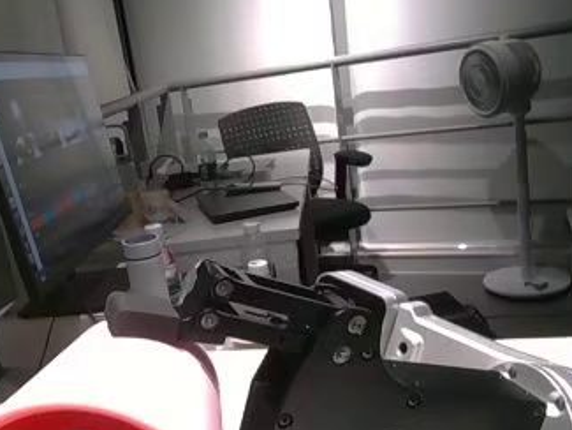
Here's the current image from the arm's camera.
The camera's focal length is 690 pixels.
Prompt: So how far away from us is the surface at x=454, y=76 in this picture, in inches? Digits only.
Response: 135.5

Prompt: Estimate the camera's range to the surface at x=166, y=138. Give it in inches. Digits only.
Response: 147.7

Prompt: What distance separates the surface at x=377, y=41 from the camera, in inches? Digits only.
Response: 135.8

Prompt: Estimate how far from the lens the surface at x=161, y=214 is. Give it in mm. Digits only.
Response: 1795

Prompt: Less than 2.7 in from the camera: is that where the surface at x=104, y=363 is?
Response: No.

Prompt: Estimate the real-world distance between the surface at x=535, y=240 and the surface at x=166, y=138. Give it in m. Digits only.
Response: 1.957

